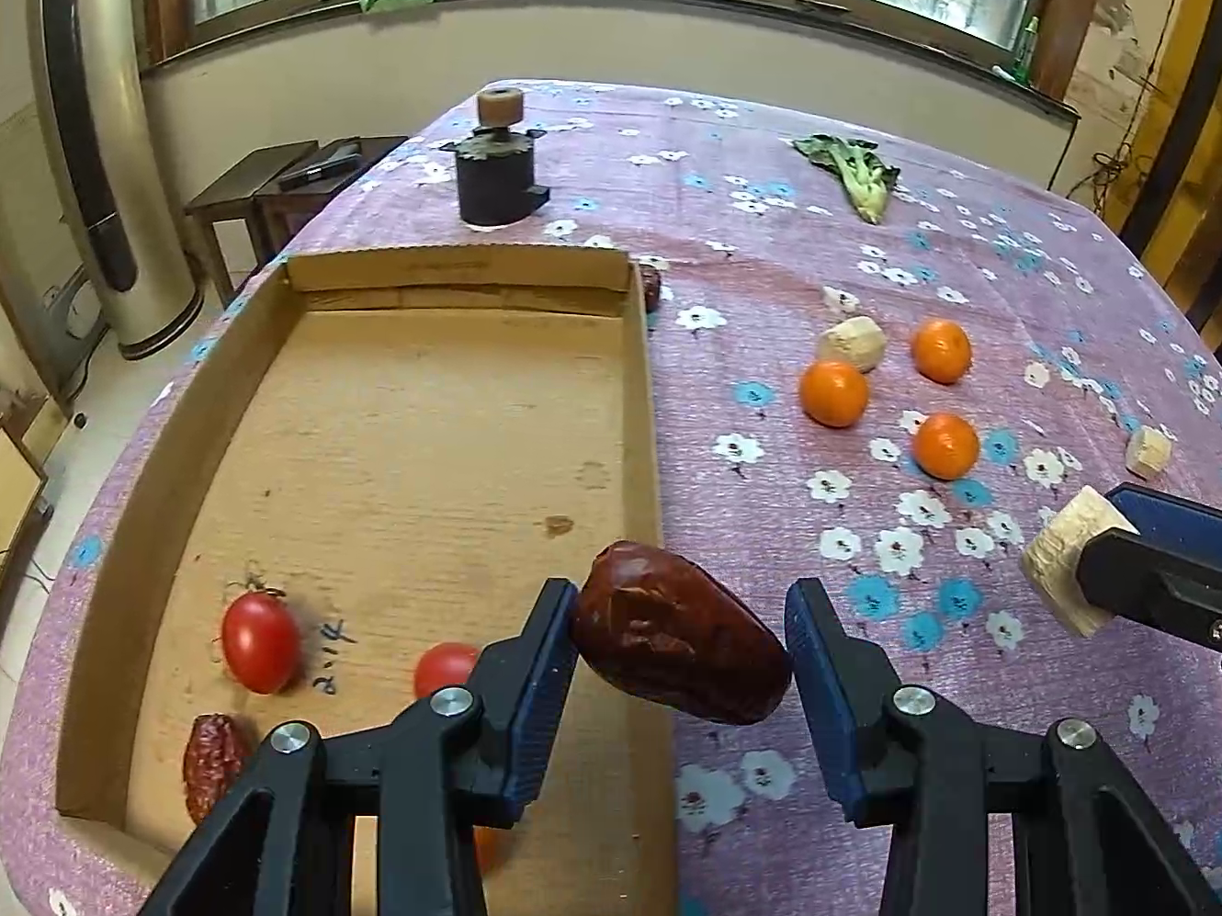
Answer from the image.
Q: Does the orange at pixel (834, 390) measure less than 0.049 m from side to side?
A: Yes
Q: I want the one farther from the camera, the tomato at pixel (257, 634) or the wrinkled red date at pixel (655, 626).
A: The tomato is further.
Q: What depth would a depth sensor at the camera report for the orange at pixel (834, 390)? In meters, please.
A: The orange at pixel (834, 390) sits about 0.253 m away.
